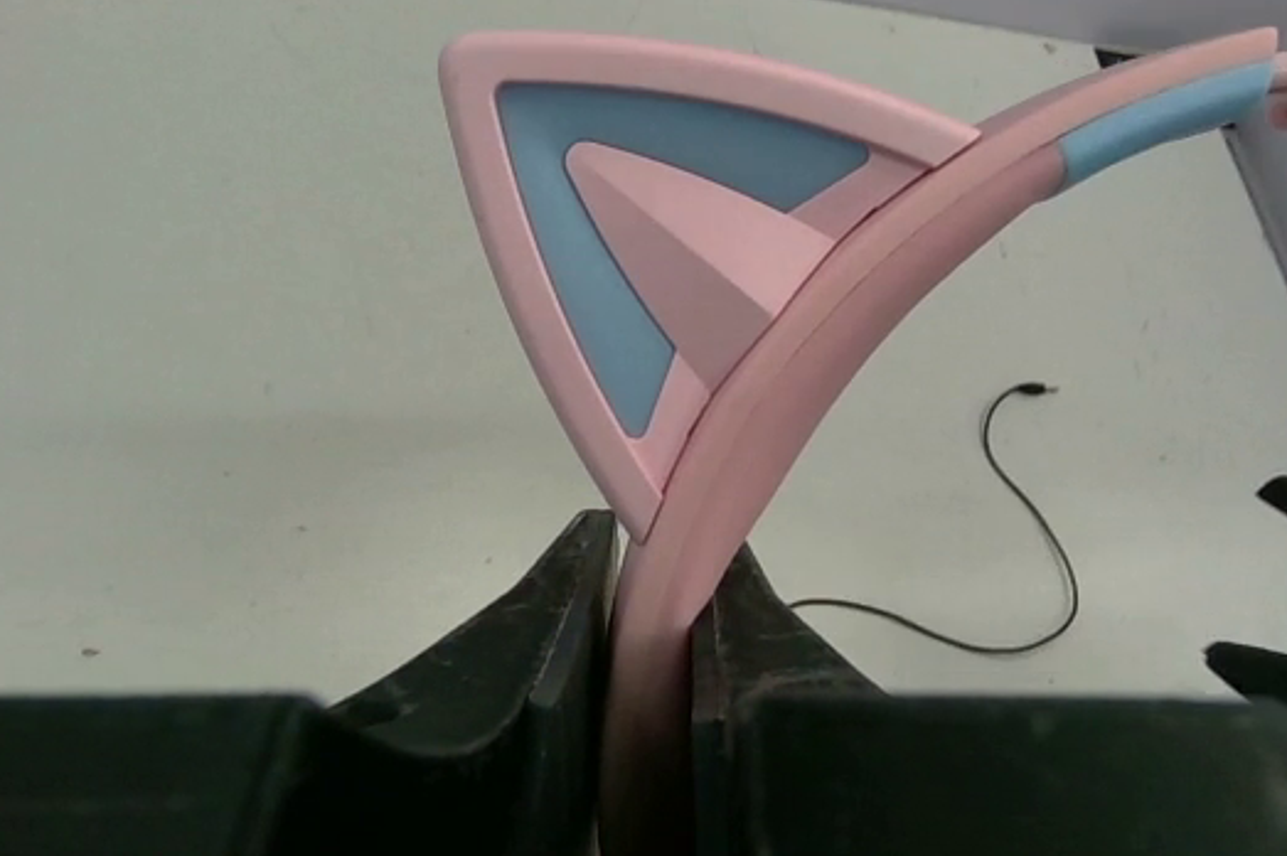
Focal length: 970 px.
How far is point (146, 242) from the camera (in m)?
0.527
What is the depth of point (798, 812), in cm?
3.4
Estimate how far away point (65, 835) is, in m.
0.031
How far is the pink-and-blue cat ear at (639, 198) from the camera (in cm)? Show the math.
Real span ~ 4.0 cm
Endpoints: (454, 44), (776, 311)
Span in the image = sqrt((776 - 454)**2 + (311 - 44)**2) = 418 px
Depth = focal length * real span / span in the image = 970 * 4.0 / 418 = 9.3 cm
